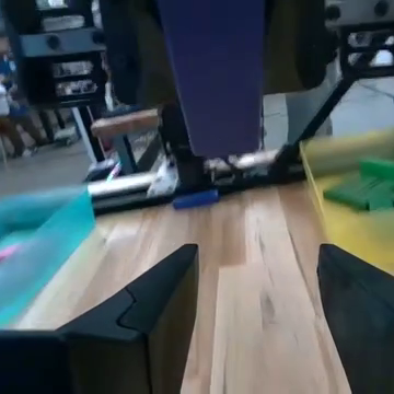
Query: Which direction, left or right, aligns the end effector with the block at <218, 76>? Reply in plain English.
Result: The block at <218, 76> lies to the gripper's left.
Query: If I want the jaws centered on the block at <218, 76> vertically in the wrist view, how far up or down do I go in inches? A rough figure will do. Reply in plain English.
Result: In the wrist view, the vertical jog that puts the tool tip in line with the block at <218, 76> is 2 inches up.
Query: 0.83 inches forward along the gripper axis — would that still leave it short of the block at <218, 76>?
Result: No.
